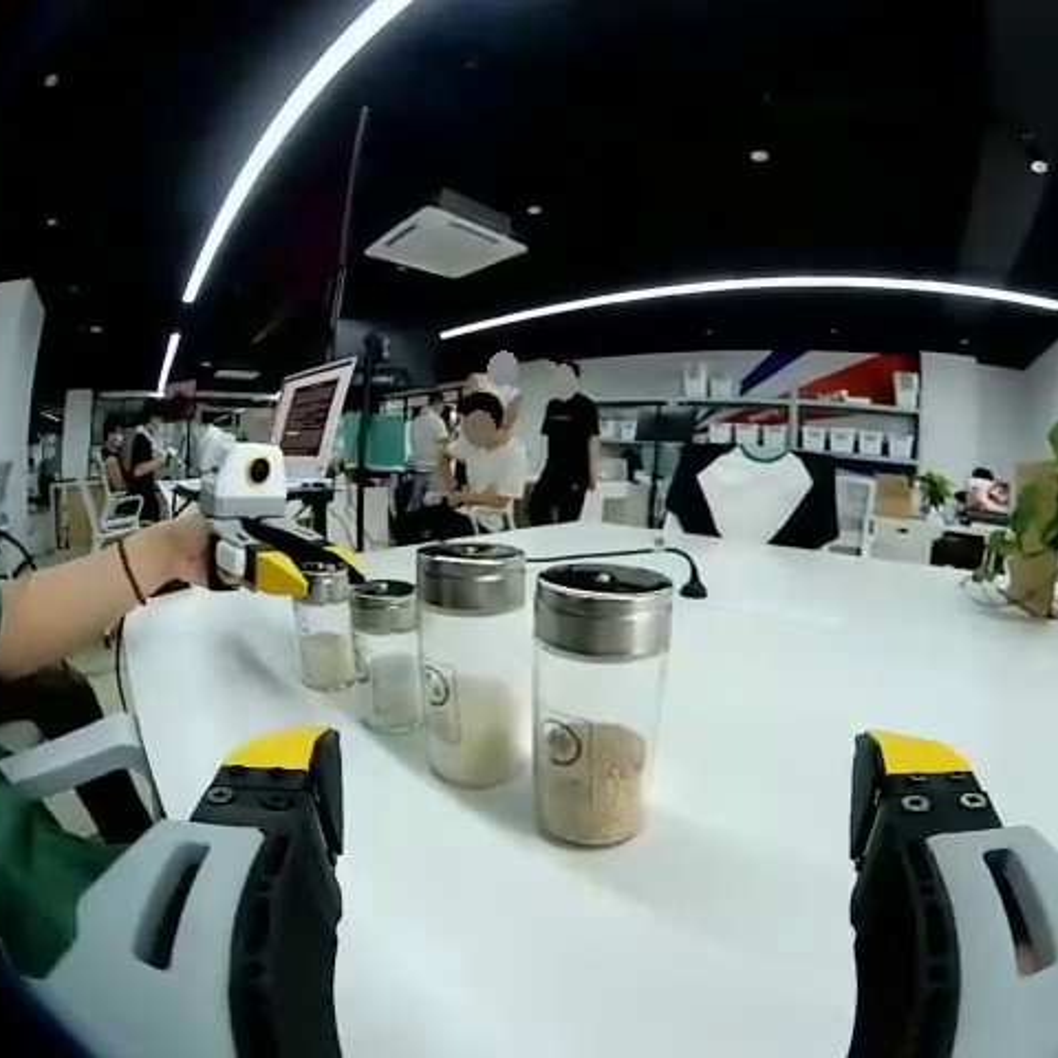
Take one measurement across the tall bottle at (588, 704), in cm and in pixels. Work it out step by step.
Physical size ≈ 4.9 cm
Endpoints: (531, 703), (659, 707)
Size in pixels = √((659 − 531)² + (707 − 703)²) = 128 px
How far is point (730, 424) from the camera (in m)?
4.970
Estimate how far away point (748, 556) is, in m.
0.934
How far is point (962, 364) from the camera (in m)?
3.524
